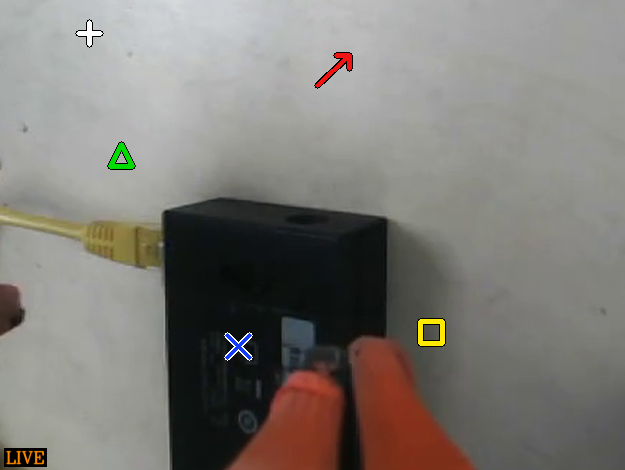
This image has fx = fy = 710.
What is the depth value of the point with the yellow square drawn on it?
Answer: 16.6 centimetres
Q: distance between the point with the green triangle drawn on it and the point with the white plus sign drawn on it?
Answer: 3.6 centimetres
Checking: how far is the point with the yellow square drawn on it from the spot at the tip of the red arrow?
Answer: 6.7 centimetres
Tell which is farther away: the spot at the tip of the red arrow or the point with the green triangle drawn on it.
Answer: the point with the green triangle drawn on it
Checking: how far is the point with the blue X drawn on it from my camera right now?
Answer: 16.2 centimetres
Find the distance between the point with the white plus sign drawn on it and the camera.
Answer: 20.6 centimetres
